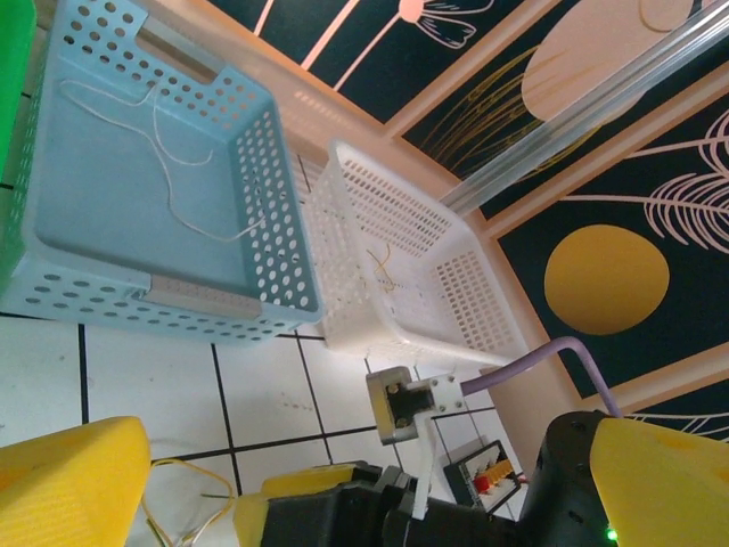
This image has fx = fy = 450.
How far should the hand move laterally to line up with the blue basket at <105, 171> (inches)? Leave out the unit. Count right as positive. -8.6
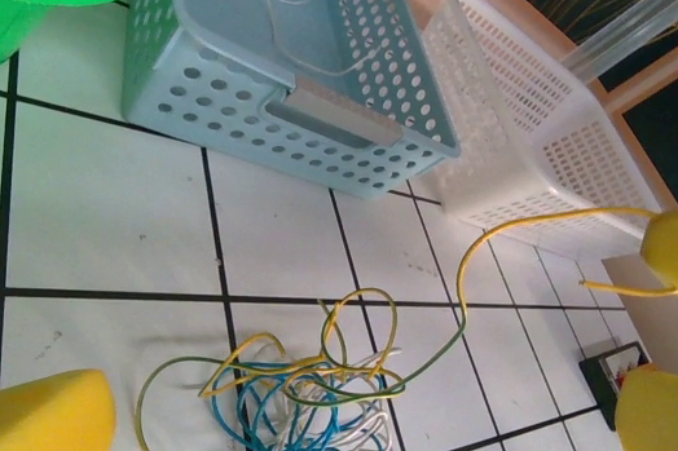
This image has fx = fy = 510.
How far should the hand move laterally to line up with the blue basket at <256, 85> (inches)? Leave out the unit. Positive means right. -2.1
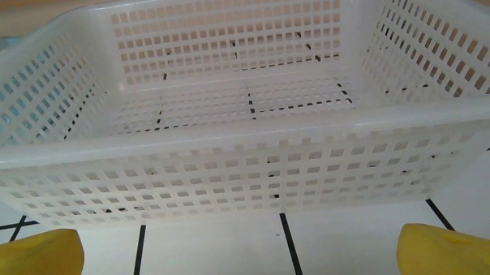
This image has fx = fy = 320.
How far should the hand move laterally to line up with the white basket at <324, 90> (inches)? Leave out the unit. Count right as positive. 3.8
